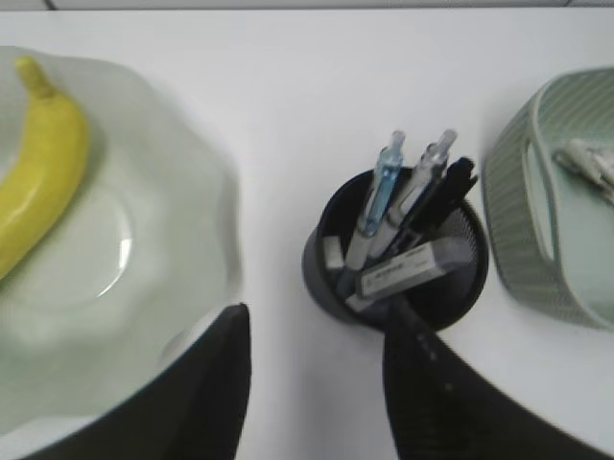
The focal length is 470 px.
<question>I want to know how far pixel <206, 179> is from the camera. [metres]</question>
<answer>0.277 metres</answer>
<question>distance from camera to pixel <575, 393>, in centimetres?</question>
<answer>32.0 centimetres</answer>
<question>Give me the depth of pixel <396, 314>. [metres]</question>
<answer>0.111 metres</answer>
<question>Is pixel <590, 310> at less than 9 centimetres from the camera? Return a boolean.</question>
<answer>false</answer>
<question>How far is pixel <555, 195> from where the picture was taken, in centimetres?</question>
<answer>23.4 centimetres</answer>
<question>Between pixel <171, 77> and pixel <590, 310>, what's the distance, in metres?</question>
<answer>0.294 metres</answer>
